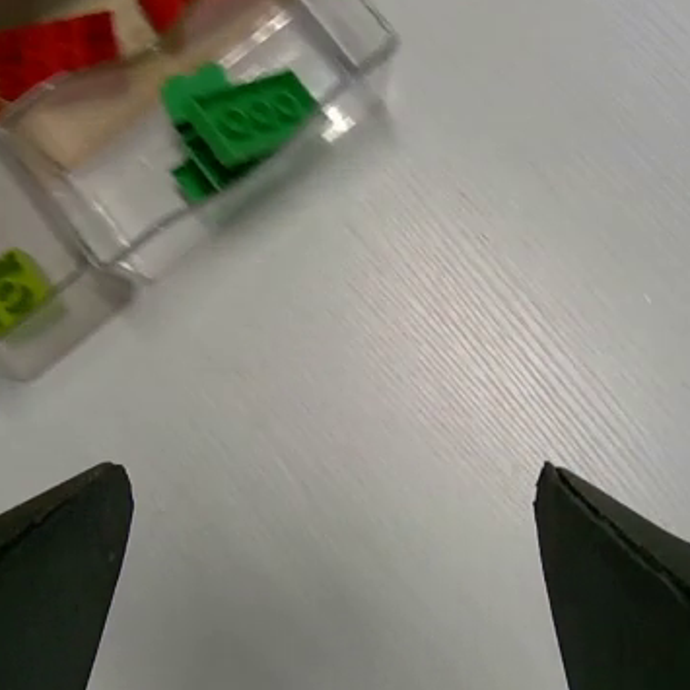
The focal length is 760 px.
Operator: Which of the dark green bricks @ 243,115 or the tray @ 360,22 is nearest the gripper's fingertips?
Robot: the dark green bricks
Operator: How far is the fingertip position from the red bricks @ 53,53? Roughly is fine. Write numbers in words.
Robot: three hundred twenty-three millimetres
